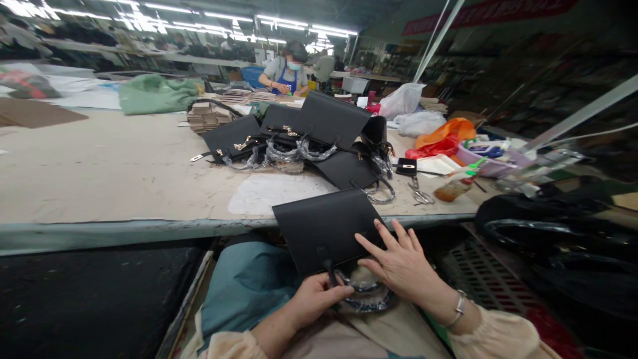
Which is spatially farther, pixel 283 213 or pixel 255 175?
pixel 255 175

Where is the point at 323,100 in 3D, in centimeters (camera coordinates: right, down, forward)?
(3.0, -36.3, 50.4)

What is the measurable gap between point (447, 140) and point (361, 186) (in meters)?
0.610

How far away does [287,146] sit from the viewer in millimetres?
624

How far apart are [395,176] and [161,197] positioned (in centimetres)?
80.6

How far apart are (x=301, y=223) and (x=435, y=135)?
2.963 ft

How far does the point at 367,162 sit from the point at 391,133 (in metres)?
0.655

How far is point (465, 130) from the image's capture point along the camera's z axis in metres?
0.718

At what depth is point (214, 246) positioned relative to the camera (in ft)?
1.528

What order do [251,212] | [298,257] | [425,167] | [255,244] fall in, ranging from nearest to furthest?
1. [298,257]
2. [255,244]
3. [251,212]
4. [425,167]

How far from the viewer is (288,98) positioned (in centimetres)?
146.5

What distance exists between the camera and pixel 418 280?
0.239 metres

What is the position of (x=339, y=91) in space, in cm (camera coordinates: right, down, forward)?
(71.9, -358.9, 449.7)

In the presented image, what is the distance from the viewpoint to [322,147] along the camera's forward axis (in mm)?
612

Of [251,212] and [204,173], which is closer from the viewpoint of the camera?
[251,212]

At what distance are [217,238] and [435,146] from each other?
1.058 metres

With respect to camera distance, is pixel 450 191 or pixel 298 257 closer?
pixel 298 257

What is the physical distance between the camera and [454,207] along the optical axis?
0.539 metres

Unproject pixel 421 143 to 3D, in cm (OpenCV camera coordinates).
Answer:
(57.8, -29.4, 83.2)

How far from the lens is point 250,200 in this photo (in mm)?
455

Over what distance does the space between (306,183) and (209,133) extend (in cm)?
45.9

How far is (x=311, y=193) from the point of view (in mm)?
508

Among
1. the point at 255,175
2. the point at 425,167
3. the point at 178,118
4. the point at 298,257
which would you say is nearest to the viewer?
the point at 298,257
